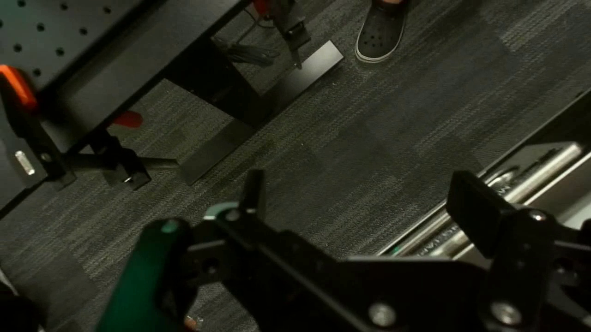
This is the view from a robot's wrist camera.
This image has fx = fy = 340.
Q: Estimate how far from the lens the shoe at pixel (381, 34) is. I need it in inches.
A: Approximately 40.4 in.
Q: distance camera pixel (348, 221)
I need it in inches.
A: Approximately 41.1 in.
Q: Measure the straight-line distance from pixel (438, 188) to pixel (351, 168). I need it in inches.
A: Approximately 10.6 in.
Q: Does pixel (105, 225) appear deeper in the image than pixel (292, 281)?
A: Yep.
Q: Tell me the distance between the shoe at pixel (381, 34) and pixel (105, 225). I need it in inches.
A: Approximately 43.0 in.
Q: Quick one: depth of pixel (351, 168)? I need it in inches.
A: Approximately 41.4 in.
